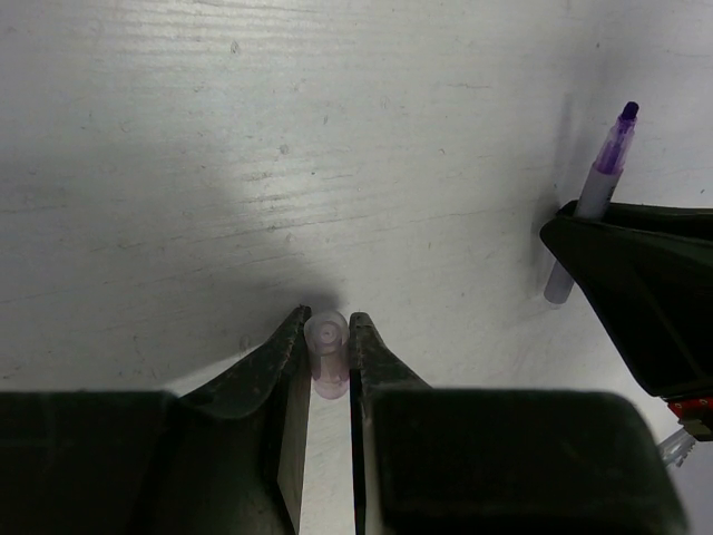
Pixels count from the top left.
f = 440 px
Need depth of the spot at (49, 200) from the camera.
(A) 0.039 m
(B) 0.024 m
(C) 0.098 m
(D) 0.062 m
C
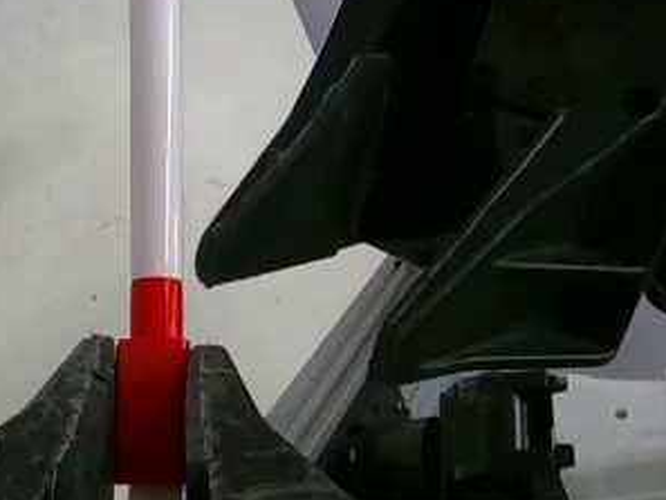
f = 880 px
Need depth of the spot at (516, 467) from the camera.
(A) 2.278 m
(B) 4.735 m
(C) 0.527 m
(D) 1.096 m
C
